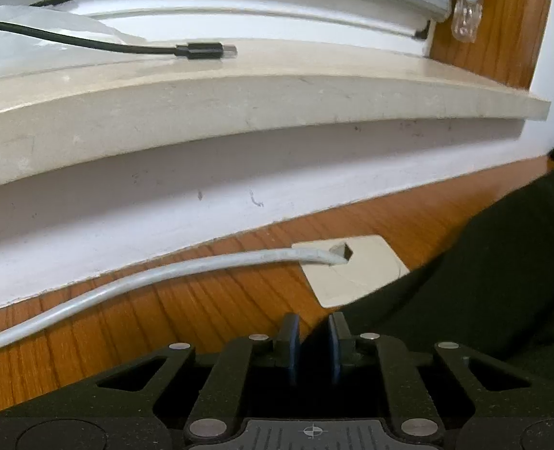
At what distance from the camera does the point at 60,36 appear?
12.3 cm
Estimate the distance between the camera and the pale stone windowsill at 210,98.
13.5 cm
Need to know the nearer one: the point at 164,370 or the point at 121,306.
the point at 164,370
